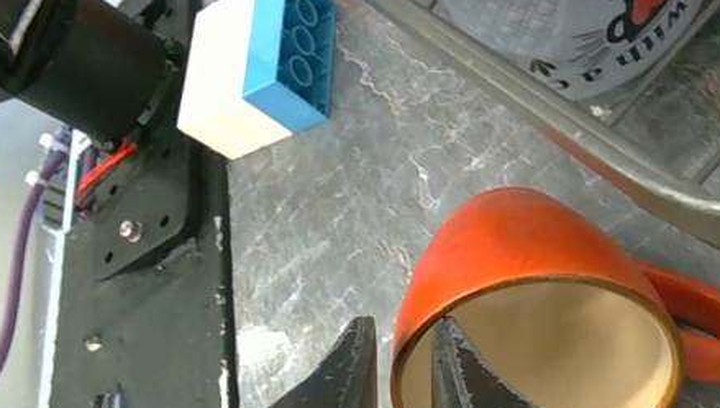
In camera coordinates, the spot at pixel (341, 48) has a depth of 31 cm.
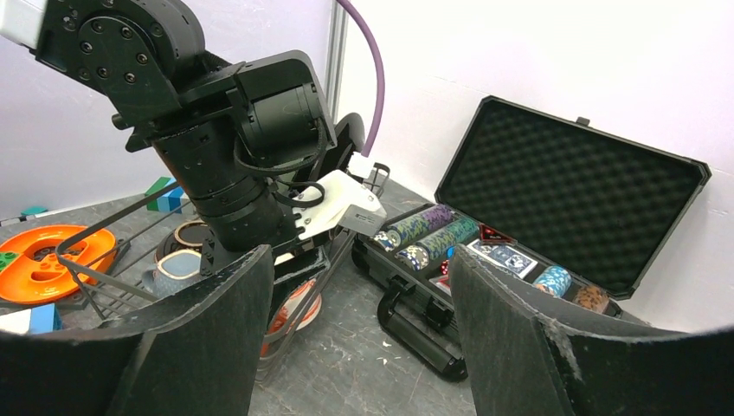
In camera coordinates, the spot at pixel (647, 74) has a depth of 51 cm.
